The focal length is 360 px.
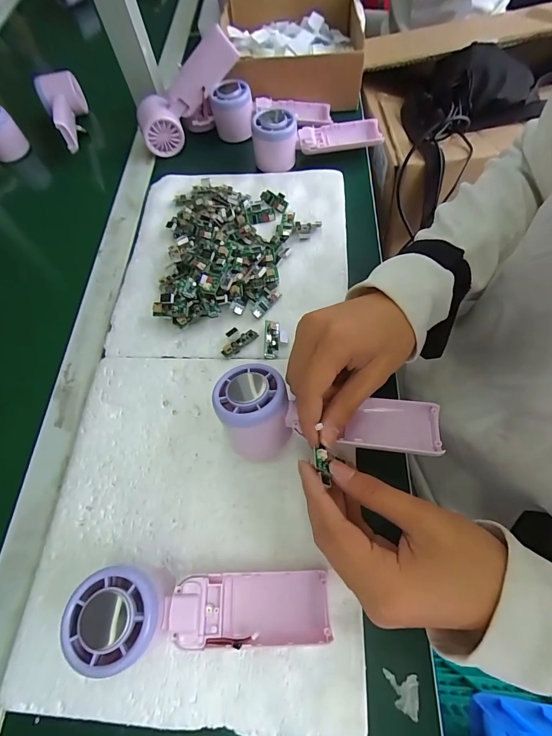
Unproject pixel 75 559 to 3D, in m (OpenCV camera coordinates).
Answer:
(-0.157, 0.150, 0.279)

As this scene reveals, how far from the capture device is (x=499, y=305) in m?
0.28

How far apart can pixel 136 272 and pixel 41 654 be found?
0.35 metres

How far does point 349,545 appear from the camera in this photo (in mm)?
206

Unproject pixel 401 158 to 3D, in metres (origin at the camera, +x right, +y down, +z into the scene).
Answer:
(0.172, -0.287, 0.488)

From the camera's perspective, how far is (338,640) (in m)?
0.24

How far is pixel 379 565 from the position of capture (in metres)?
0.20

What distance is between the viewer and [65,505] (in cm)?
29.7

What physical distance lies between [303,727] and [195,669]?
77mm

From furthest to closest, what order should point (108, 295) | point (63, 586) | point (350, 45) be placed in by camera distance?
point (350, 45) → point (108, 295) → point (63, 586)

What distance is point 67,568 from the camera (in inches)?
10.87

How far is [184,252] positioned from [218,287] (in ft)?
0.22

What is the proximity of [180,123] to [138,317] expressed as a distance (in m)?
0.29

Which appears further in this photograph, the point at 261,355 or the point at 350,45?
the point at 350,45

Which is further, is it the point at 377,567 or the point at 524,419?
the point at 524,419

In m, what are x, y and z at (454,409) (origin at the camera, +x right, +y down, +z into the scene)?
(0.161, 0.038, 0.321)

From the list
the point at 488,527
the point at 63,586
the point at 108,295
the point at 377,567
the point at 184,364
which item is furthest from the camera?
the point at 108,295

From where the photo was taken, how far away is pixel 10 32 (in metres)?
0.86

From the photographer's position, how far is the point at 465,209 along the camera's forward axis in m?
0.31

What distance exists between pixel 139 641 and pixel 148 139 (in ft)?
1.80

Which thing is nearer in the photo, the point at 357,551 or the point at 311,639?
the point at 357,551

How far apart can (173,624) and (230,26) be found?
0.74 m

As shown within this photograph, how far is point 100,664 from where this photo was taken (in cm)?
20.4
